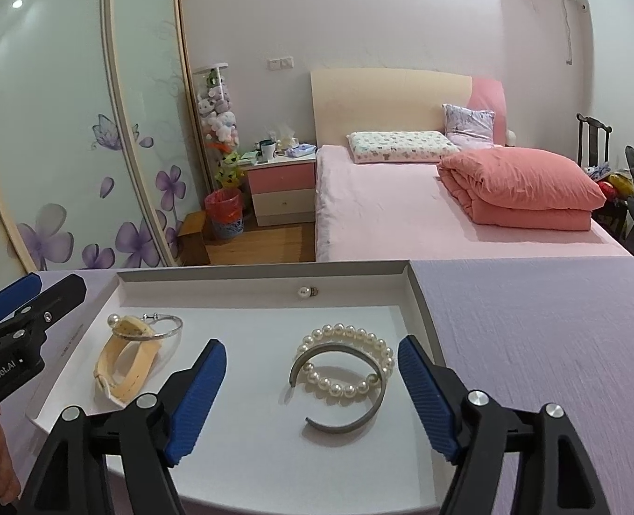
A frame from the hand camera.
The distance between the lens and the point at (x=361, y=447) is 155 mm.
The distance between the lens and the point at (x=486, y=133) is 1700 mm.
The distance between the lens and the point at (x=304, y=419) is 176 mm.
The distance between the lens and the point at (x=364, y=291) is 272 mm.
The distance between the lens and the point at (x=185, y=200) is 1813 mm.
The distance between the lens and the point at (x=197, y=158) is 1993 mm.
